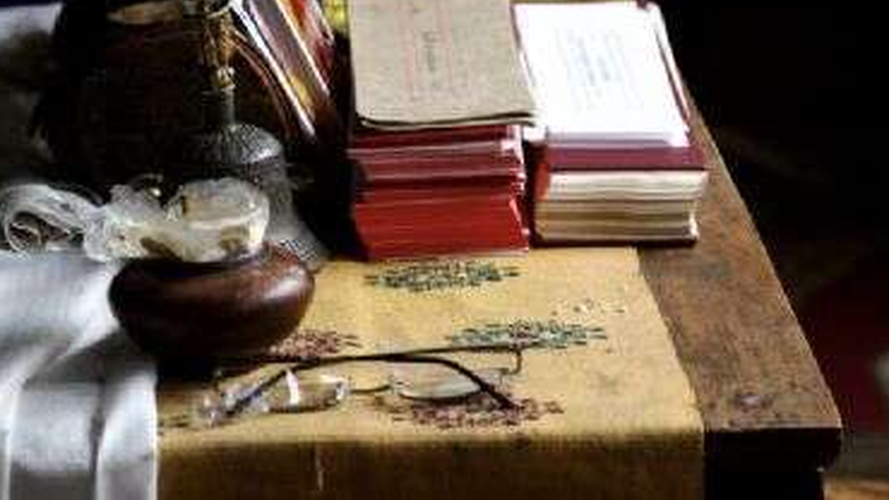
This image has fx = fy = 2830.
how far is it the spot at pixel [56, 316] to the eyeglasses located at [339, 388]
Answer:
0.15 metres
What's the distance from my viewpoint to the stack of book located at [436, 114]?
Answer:
1.45 metres
The wooden bowl located at [212, 306] is how far from the camera?
Answer:
1.28 metres
Quick one: depth of the eyeglasses located at [339, 388]?
Answer:
1.30 metres
What depth does the camera see the spot at pixel [239, 263] at?
Answer:
1.29 metres
How far apart are the stack of book located at [436, 114] and the wooden bowl located at [212, 306] in real space, point to point?
Answer:
0.22 metres
